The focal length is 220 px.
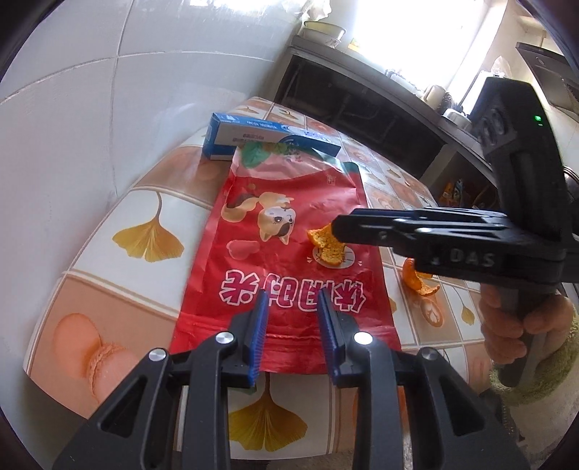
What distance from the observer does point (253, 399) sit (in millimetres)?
102

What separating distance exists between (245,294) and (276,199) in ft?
0.280

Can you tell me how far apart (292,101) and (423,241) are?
1617 mm

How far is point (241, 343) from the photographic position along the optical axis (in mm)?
74

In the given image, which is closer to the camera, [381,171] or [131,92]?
[131,92]

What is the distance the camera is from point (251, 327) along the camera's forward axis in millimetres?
82

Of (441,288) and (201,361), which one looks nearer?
(201,361)

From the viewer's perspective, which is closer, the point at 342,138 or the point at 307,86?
the point at 342,138

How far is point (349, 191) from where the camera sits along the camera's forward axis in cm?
19.9

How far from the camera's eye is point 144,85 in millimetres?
133

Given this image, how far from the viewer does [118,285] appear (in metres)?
0.104

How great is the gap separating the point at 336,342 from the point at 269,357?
0.166 feet

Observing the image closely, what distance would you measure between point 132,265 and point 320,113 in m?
1.576

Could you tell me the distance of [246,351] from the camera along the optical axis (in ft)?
0.232

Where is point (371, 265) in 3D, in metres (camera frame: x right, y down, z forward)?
(0.060, 0.015, 0.155)

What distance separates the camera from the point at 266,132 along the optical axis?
0.232 m

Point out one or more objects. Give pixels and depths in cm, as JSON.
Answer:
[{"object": "red snack bag", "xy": [289, 224], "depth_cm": 16.7}]

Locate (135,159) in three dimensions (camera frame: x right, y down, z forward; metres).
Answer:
(-0.163, -0.090, 0.181)
